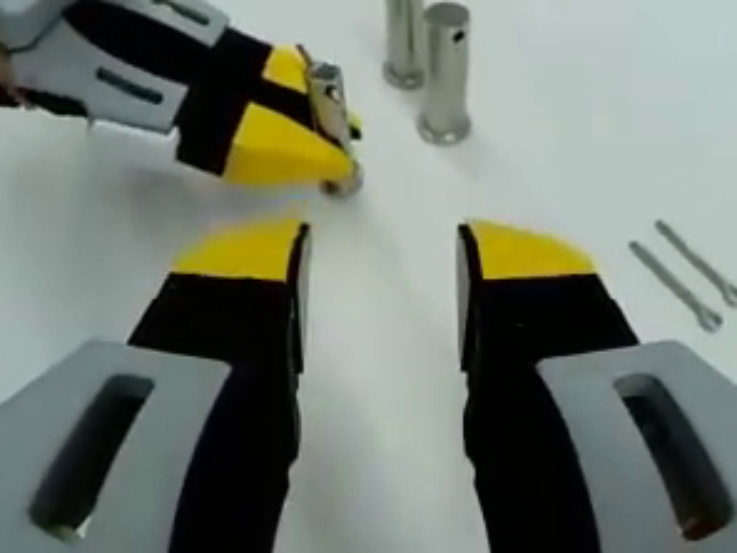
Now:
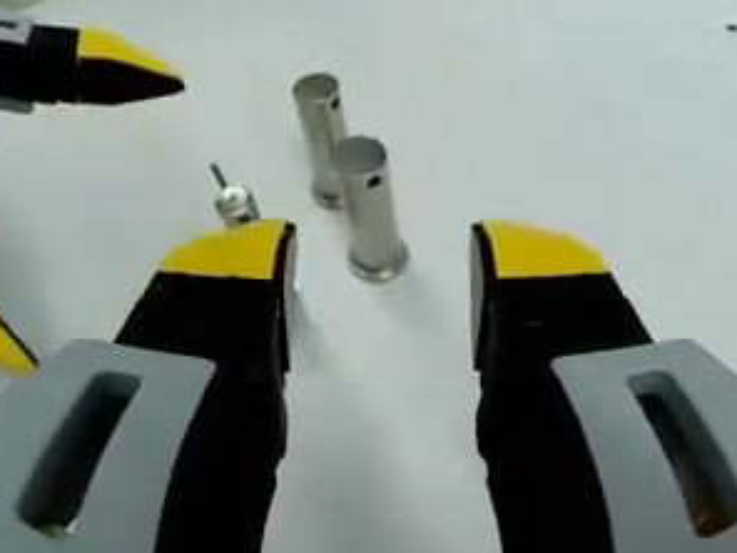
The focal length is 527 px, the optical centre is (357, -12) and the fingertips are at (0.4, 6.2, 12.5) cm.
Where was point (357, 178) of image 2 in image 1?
[444, 32]
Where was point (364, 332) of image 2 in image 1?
[433, 187]
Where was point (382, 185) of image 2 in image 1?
[463, 42]
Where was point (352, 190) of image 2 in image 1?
[437, 46]
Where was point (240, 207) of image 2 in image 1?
[328, 78]
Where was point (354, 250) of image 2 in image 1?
[425, 116]
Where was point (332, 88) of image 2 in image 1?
out of view
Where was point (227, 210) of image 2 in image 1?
[317, 78]
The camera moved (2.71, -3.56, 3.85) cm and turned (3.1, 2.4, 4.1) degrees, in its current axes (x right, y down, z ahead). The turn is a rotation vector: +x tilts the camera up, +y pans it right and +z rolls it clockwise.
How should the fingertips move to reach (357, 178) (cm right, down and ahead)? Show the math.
Same point in image 1: (444, 32)
Lens distortion: small
With the camera's turn undone = (444, 32) rotated by (-3.1, -2.4, -4.1) degrees = (426, 55)
Shift in y = 55 - 178 = -123 px
Pixels from centre = 55 - (-12) = 67 px
Depth = (focal length * move down - pixels from centre * move ahead) / shift = (527 * (-3.56) - 67 * 3.85) / (-123) = (-1876.12 - 257.95) / (-123) = -2134.07 / (-123) = 17.4 cm
Right of the camera ≈ 0.0 cm
Down from the camera ≈ 6.5 cm
From the fingertips = (right, down, depth) - fingertips = (0.0, 6.5, 17.4) - (0.4, 6.2, 12.5) = (-0.4, 0.3, 4.9) cm
Between the fingers? no
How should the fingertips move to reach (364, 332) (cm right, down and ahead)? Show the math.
Same point in image 1: (433, 187)
Lens distortion: too large to triangulate
Estimated depth ≈ 16.9 cm
Right of the camera ≈ 0.3 cm
Down from the camera ≈ 13.0 cm
From the fingertips = (right, down, depth) - fingertips = (0.3, 13.0, 16.9) - (0.4, 6.2, 12.5) = (-0.1, 6.8, 4.4) cm
Between the fingers? no
